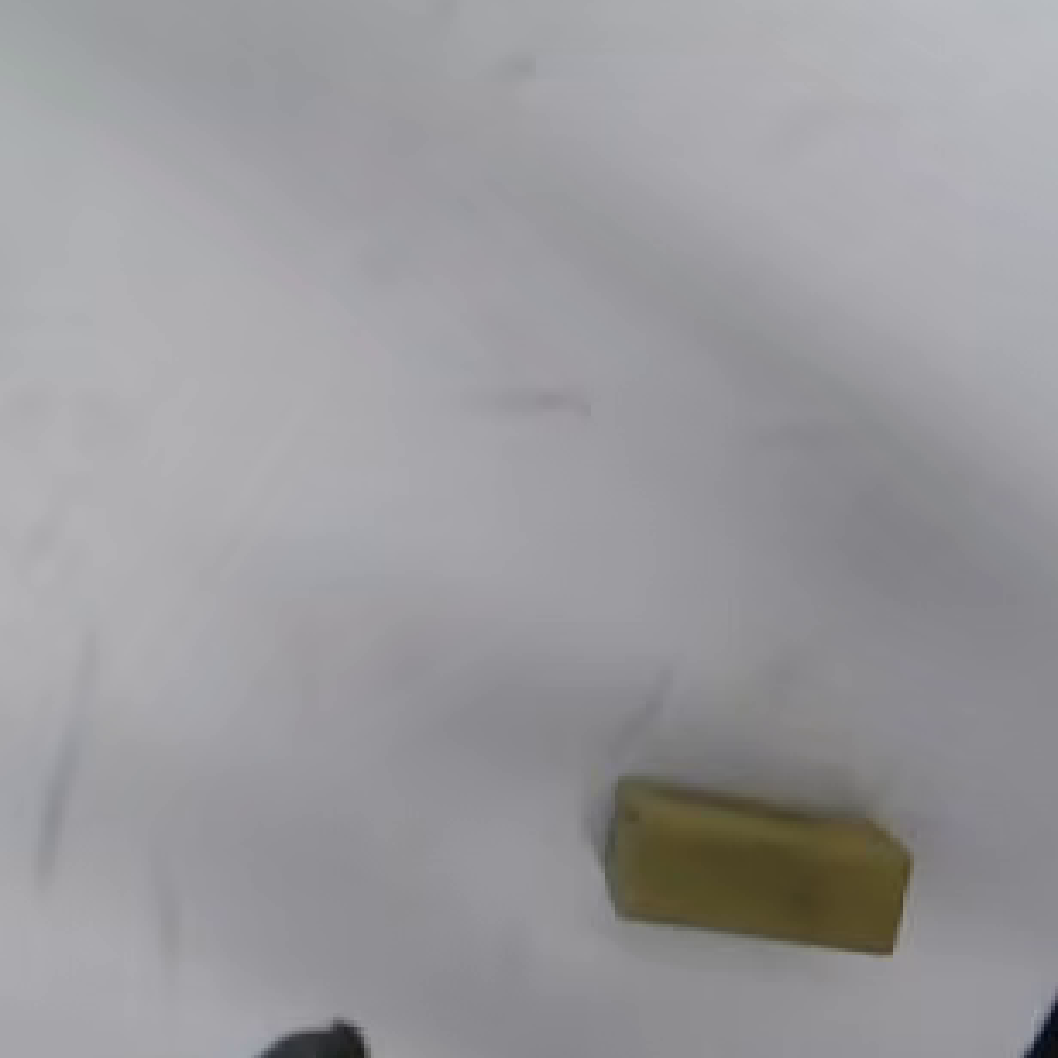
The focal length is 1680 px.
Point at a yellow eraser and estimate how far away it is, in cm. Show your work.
Location: (757, 867)
Endpoints: (602, 841), (903, 895)
Span in pixels = √((903 − 602)² + (895 − 841)²) = 306 px
Physical span ≈ 3.5 cm
Distance from the camera = focal length × physical span ÷ span in pixels = 1680 × 3.5 ÷ 306 = 19.2 cm
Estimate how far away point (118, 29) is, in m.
0.18
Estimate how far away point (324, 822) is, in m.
0.19
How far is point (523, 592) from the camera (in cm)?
19.4
